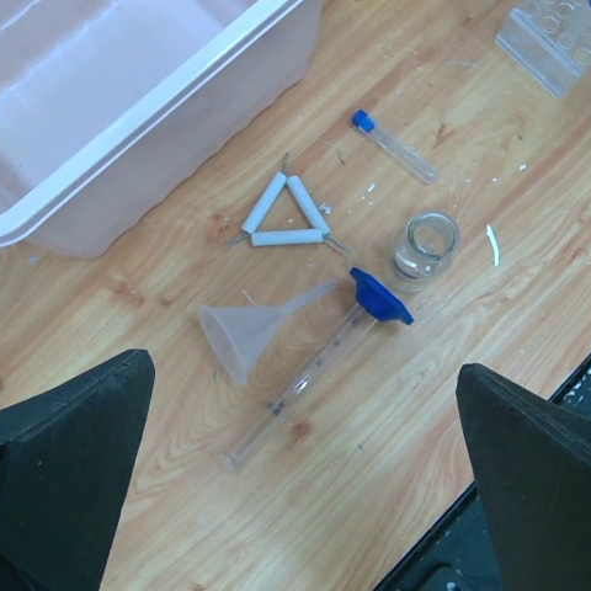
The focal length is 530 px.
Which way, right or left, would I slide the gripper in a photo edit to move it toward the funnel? Left.
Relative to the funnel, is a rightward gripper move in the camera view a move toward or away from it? Away from.
